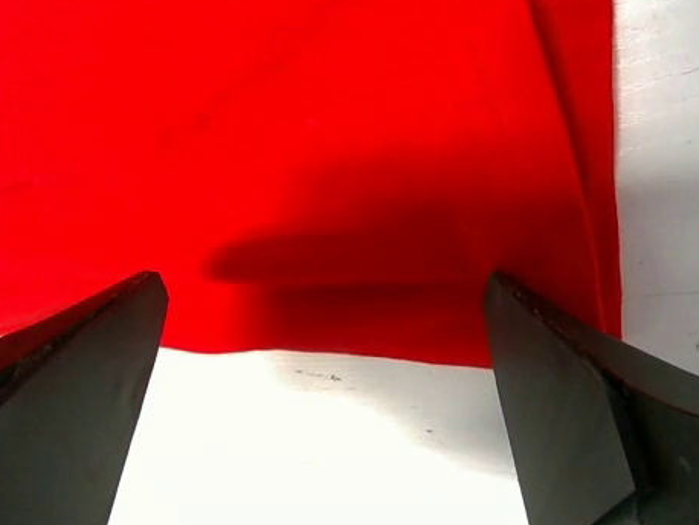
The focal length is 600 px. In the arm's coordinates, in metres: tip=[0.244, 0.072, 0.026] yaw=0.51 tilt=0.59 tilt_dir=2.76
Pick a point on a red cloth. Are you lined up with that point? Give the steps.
Red cloth: at (296, 80)
Where the gripper would land: (353, 254)
Gap right in the picture ≈ -0.017 m
Gap up in the picture ≈ 0.046 m
Picture right, in the arm's axes = (cos(yaw), sin(yaw)) = (cos(0.51), sin(0.51)) = (0.873, 0.488)
Picture up, in the arm's axes = (-sin(yaw), cos(yaw)) = (-0.488, 0.873)
Move = gap right * picture right + gap up * picture up = -0.017 * (0.873, 0.488) + 0.046 * (-0.488, 0.873) = (-0.037, 0.032) m
Goal = tip + move = (0.244, 0.072) + (-0.037, 0.032) = (0.207, 0.104) m
Distance to move = sqrt((-0.037)^2 + 0.032^2) = 0.049 m
Lined up (within 0.02 m)? 0.049 >= 0.02, so no
